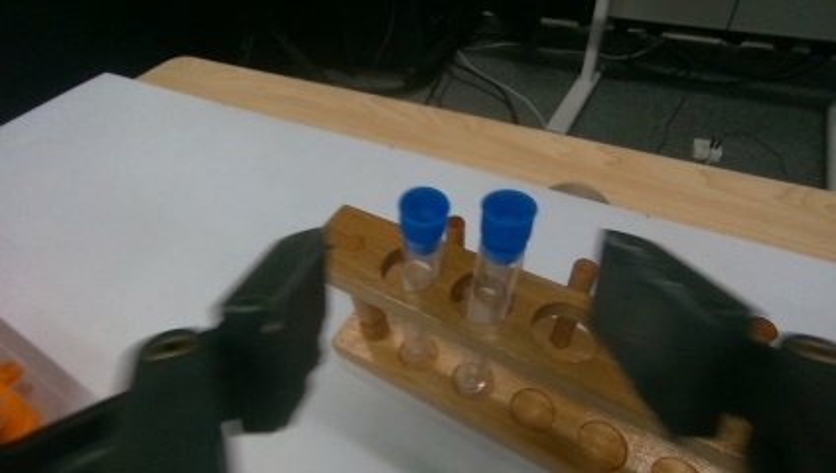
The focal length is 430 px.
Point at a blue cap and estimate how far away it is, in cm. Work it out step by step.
Position in the image: (424, 203)
Edge pixels: (423, 188), (423, 255)
Apparent span = 255 - 188 = 67 px
Real span ≈ 2.2 cm
Depth = focal length × real span / apparent span = 430 × 2.2 / 67 = 14.1 cm
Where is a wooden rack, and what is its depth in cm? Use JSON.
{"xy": [560, 408], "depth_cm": 19.2}
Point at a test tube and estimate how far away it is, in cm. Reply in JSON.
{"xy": [509, 207], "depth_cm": 12.8}
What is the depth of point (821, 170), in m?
1.202
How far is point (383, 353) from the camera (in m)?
0.219
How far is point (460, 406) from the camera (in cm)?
19.8
